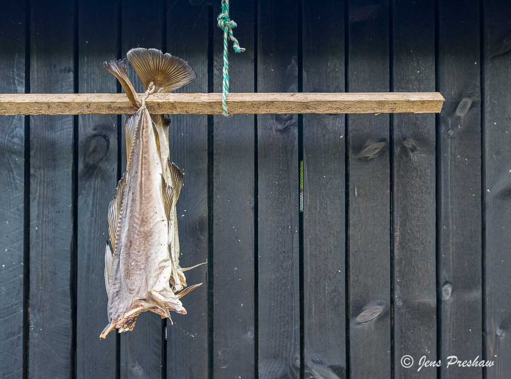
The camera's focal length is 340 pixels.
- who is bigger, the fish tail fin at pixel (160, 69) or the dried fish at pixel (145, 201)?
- the dried fish
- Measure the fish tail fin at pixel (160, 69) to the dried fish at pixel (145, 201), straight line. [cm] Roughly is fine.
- around 28 cm
